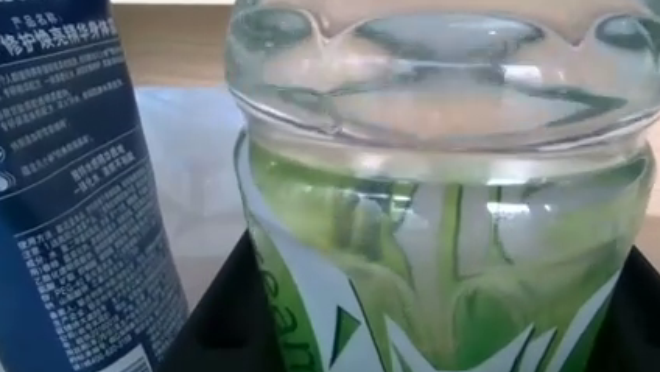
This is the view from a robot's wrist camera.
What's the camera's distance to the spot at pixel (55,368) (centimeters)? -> The spot at pixel (55,368) sits about 15.6cm away.
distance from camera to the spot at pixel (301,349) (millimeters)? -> 86mm, roughly.
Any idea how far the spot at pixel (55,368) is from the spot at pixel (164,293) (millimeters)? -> Straight line: 40mm.
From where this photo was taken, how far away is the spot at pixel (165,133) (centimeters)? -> It's roughly 25.4cm from the lens.
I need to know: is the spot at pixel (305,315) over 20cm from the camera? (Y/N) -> N
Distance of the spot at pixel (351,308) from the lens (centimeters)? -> About 7.7cm.
